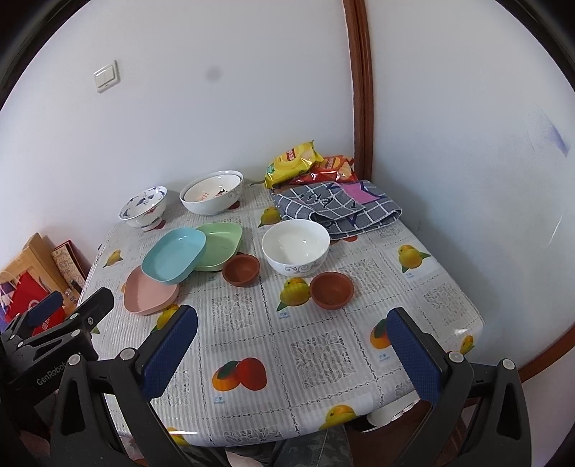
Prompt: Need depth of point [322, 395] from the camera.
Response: 0.247 m

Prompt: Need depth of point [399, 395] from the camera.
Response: 0.236 m

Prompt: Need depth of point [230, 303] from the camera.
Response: 0.374 m

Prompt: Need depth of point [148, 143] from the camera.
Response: 0.548 m

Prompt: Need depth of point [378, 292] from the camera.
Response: 0.361 m

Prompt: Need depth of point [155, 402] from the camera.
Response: 0.231 m

